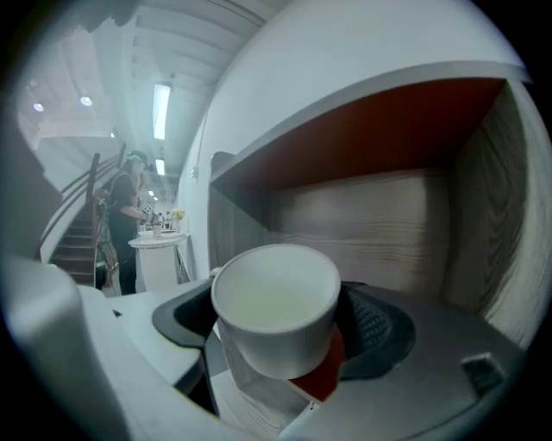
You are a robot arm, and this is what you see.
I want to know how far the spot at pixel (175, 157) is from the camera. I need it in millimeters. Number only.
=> 2751
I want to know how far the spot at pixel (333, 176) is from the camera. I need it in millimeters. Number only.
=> 172
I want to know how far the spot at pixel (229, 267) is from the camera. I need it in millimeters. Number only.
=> 98
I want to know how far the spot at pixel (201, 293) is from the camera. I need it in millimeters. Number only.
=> 75
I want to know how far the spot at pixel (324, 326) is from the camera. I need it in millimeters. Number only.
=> 70
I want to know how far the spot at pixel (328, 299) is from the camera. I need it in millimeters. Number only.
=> 74
